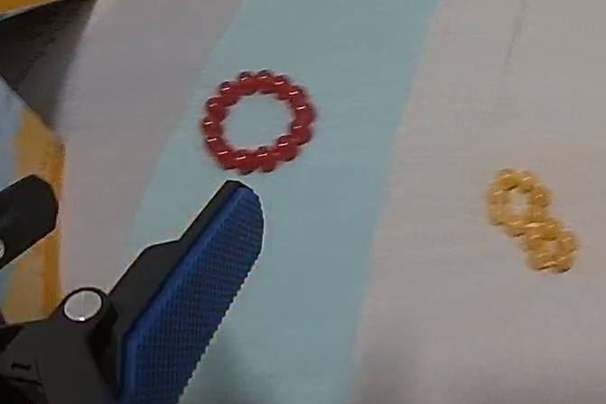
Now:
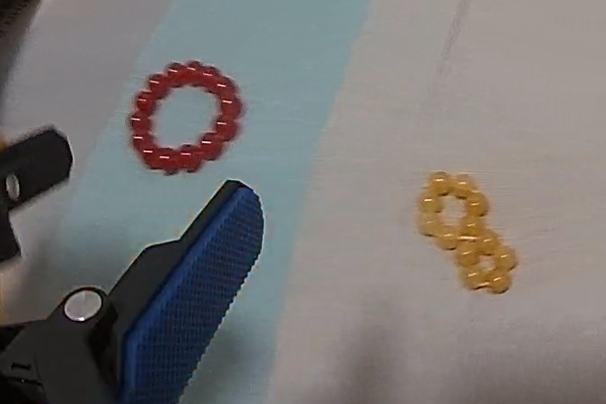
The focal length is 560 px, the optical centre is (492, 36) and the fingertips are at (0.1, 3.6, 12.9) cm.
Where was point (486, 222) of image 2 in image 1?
[548, 212]
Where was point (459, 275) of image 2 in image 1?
[527, 258]
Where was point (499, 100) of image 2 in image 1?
[555, 106]
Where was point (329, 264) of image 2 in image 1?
[407, 250]
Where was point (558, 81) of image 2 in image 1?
[605, 90]
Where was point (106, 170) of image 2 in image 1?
[178, 171]
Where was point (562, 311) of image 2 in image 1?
out of view
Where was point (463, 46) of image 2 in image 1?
[520, 58]
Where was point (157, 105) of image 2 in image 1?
[228, 110]
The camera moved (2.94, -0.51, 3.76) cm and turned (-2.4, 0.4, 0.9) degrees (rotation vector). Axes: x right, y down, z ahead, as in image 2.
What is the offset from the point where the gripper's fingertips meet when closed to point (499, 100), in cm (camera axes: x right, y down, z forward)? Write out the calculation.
In image 1: (555, 106)
Lens distortion: small
With the camera's turn undone = (555, 106) rotated by (2.4, -0.4, -0.9) degrees = (552, 81)
Disparity in x = 552 - 499 = 53 px
Pixels from centre = 552 - 492 = 60 px
Depth = (focal length * move right - pixels from centre * move ahead) / disparity = (560 * 2.94 - 60 * 3.76) / 53 = (1646.4 - 225.6) / 53 = 1420.8 / 53 = 26.8 cm
Right of the camera = (x - centre x) * depth / focal length = (499 - 492) * 26.8 / 560 = 0.3 cm
Down from the camera = (y - centre y) * depth / focal length = (100 - 36) * 26.8 / 560 = 3.1 cm
Offset = (right, down, depth) - fingertips = (0.3, 3.1, 26.8) - (0.1, 3.6, 12.9) = (0.2, -0.5, 13.9) cm
Between the fingers? no
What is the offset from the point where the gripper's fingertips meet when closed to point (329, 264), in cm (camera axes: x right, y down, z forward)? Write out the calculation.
In image 1: (407, 250)
Lens distortion: too large to triangulate
Depth by eye ≈ 22.2 cm
Right of the camera ≈ -7.1 cm
Down from the camera ≈ 9.9 cm
Offset = (right, down, depth) - fingertips = (-7.1, 9.9, 22.2) - (0.1, 3.6, 12.9) = (-7.2, 6.3, 9.3) cm
Between the fingers? no
